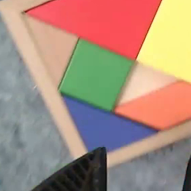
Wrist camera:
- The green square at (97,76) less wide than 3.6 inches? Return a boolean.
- True
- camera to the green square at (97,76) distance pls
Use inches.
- 7.9 inches
